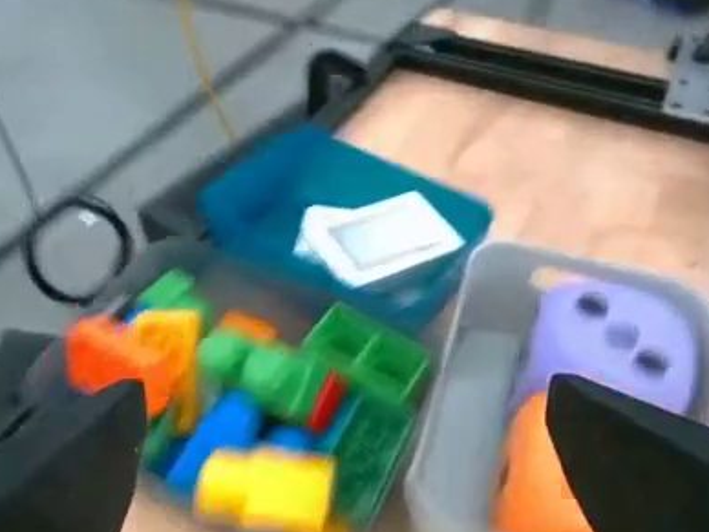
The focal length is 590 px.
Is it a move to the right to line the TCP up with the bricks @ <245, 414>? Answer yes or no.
no
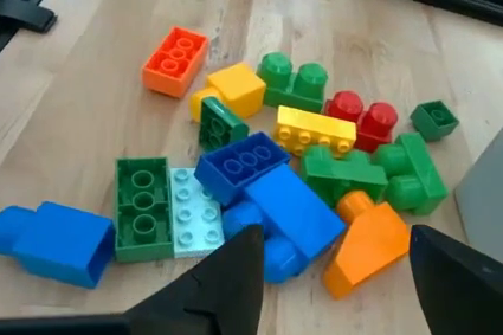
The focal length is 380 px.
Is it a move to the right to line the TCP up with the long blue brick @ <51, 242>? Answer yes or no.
no
